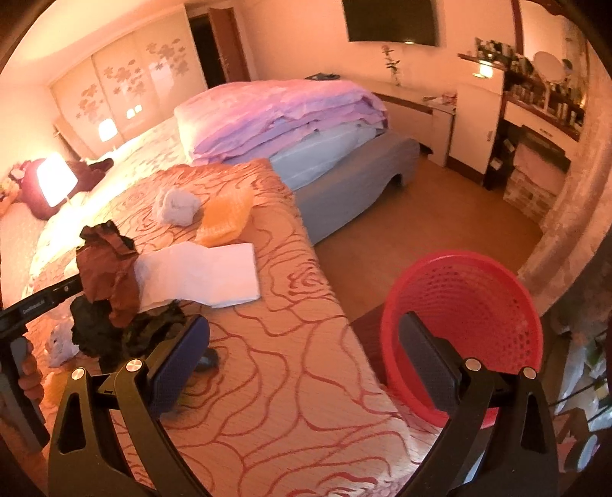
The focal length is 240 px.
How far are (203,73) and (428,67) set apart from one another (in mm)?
3094

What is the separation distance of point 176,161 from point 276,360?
94.7cm

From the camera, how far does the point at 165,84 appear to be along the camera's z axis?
2.34m

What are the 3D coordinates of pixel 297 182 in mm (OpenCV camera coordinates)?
(-23, -262, 873)

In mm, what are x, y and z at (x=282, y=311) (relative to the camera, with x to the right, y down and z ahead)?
(-17, 48, 184)

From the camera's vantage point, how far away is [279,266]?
0.21 meters

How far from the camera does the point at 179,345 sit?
0.256 feet

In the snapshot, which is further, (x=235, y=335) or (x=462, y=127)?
(x=462, y=127)

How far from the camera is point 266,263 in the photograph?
0.22 metres

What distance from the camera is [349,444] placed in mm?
111

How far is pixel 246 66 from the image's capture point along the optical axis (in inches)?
126.27

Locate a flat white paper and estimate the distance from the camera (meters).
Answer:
(207, 272), 0.202 meters

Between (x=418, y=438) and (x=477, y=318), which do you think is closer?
(x=418, y=438)

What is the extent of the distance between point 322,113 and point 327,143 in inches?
4.99

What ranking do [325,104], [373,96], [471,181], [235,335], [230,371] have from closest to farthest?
[230,371] → [235,335] → [325,104] → [373,96] → [471,181]

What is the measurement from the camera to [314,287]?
0.641ft

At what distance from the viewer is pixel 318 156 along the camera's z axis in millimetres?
858

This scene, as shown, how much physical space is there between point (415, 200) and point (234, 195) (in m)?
1.11
